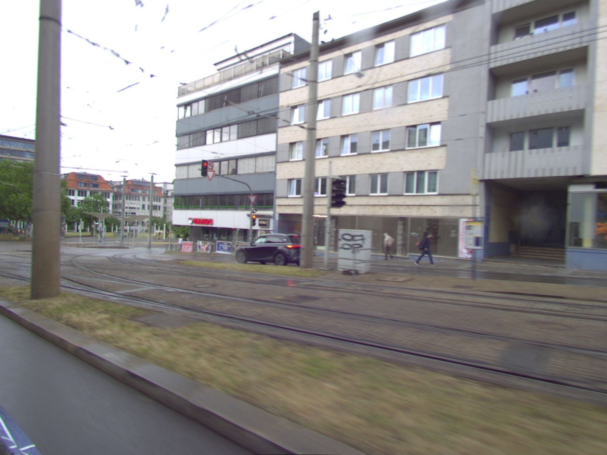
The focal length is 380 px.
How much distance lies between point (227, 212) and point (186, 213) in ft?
21.8

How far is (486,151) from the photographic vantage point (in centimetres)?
2012

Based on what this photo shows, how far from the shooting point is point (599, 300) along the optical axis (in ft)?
26.6

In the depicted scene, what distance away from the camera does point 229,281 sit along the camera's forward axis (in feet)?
38.5

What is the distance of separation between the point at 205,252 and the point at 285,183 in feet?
28.9

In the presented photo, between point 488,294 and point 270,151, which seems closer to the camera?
point 488,294

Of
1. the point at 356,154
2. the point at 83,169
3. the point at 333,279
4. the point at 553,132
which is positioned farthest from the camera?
the point at 83,169

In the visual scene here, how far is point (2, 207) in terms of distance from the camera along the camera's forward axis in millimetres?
68553

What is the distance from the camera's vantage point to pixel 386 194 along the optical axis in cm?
2420

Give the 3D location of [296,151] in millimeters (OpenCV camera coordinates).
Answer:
(-526, -5682, 29128)

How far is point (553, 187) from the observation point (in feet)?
76.0

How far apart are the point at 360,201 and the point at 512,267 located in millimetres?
9744

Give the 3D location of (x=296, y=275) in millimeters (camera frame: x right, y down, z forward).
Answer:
(-256, 1660, 13550)

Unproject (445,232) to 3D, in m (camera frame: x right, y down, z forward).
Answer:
(11.09, 0.36, 29.72)

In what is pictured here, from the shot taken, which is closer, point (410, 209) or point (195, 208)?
point (410, 209)

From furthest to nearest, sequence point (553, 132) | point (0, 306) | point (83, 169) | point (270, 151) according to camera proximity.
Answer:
point (83, 169)
point (270, 151)
point (553, 132)
point (0, 306)

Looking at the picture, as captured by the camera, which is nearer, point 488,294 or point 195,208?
point 488,294

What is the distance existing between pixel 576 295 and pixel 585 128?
40.2 ft

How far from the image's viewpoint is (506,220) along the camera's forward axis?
23.1 m

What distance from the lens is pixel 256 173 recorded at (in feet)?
105

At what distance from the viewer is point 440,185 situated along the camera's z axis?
21857mm

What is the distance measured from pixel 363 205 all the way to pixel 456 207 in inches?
241

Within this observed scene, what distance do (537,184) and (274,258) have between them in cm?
1579
